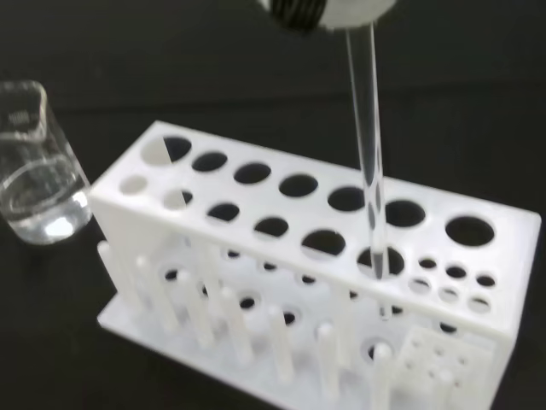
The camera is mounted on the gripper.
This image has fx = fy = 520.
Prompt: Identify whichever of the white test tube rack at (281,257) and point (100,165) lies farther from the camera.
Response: point (100,165)

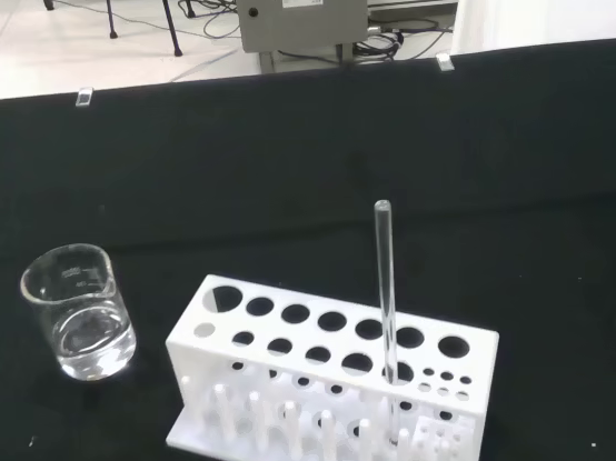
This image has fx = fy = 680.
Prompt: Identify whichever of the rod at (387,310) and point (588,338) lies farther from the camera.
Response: point (588,338)

